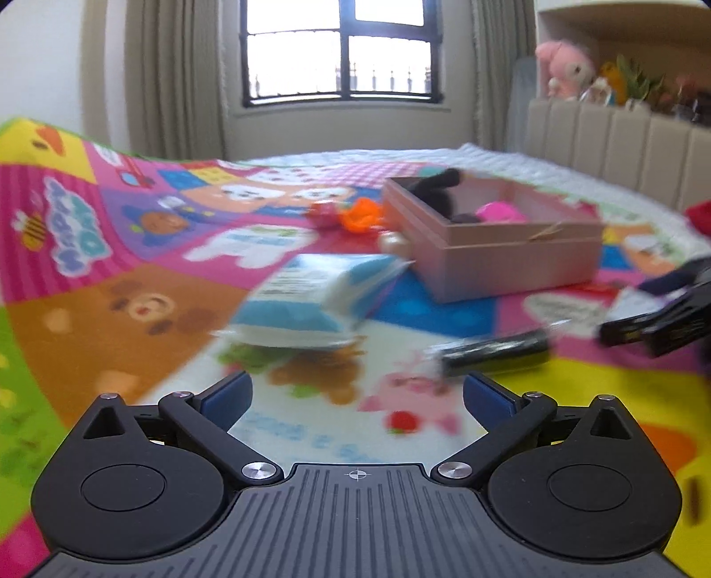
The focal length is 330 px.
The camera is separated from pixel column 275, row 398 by 0.181 m.
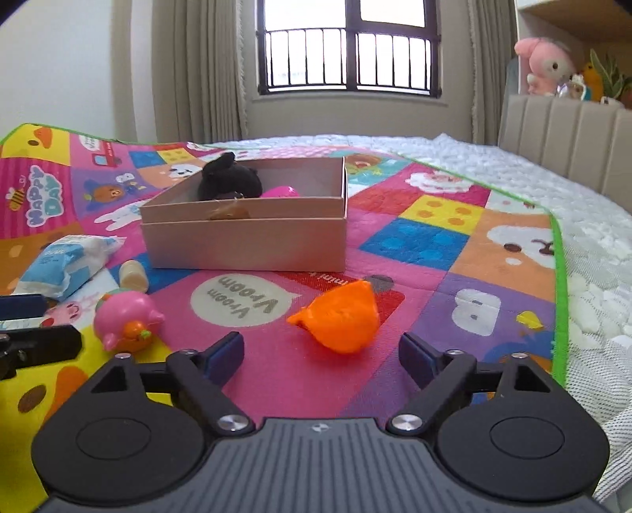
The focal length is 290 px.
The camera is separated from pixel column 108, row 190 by 0.530 m.
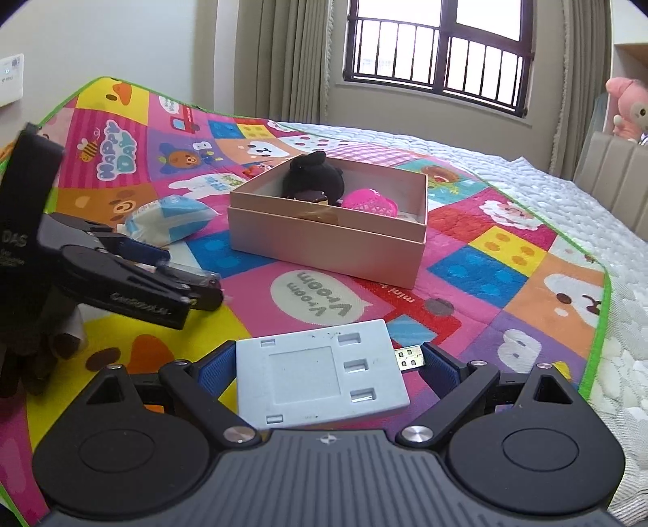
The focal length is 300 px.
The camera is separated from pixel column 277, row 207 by 0.280 m.
